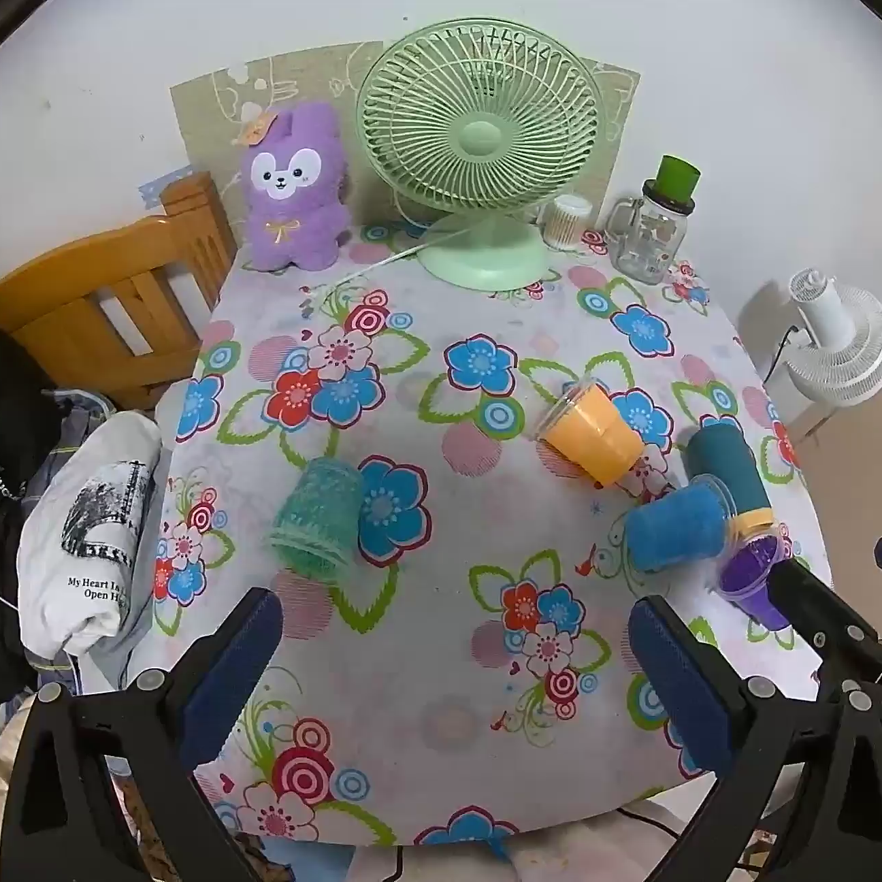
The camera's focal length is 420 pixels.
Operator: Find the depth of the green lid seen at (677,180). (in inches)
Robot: 14.2
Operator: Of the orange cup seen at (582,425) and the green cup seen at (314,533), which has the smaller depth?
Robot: green cup
